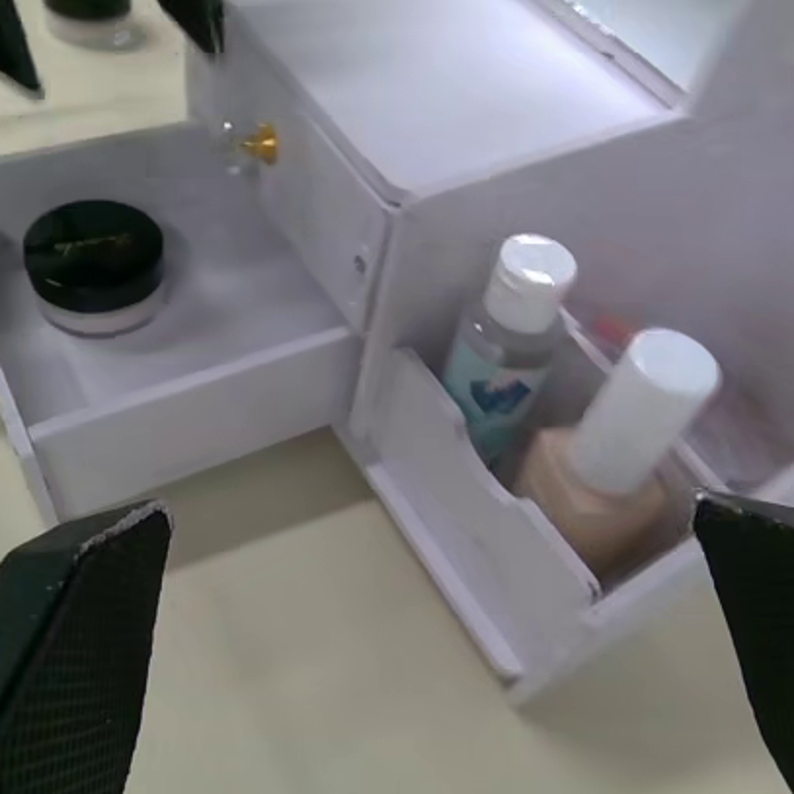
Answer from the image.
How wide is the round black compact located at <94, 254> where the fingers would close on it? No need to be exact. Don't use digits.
Five centimetres.

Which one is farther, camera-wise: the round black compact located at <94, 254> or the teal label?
The round black compact.

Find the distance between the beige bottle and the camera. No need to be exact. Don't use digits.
Twenty-two centimetres.

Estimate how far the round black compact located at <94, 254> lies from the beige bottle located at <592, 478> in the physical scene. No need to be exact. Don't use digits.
Twenty centimetres.

